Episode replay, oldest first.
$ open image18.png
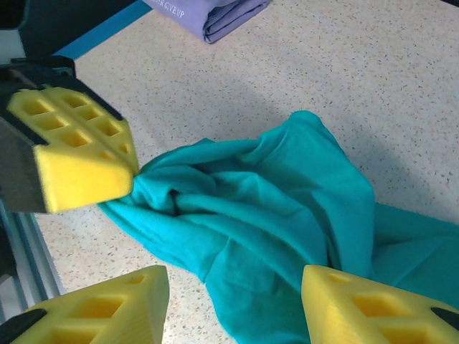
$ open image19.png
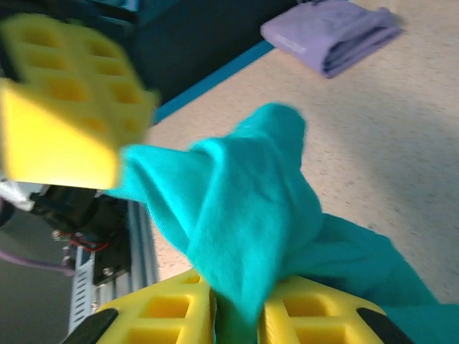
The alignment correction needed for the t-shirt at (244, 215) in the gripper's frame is 0.1 inches to the right and 1.2 inches up.
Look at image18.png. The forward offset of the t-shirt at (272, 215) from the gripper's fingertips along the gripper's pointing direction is 2.0 inches.
